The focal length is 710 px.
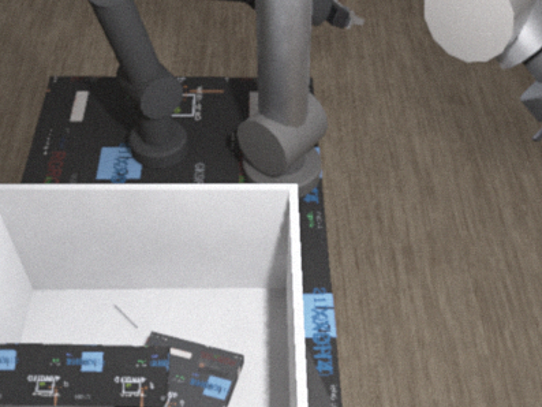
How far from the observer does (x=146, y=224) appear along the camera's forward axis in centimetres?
97.6

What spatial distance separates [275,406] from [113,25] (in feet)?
1.935

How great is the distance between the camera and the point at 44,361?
861mm

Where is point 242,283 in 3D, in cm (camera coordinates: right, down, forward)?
(-4.3, 12.2, 107.6)

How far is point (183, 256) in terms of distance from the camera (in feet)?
3.368

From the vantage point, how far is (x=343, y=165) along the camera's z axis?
2.252 m

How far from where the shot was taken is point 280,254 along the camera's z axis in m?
1.026

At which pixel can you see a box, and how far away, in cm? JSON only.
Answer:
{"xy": [82, 374], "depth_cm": 86.2}

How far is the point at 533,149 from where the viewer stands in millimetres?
2313

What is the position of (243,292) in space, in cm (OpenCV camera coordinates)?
(-4.1, 13.7, 107.9)

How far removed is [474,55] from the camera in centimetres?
75.7

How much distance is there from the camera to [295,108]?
1.110 metres
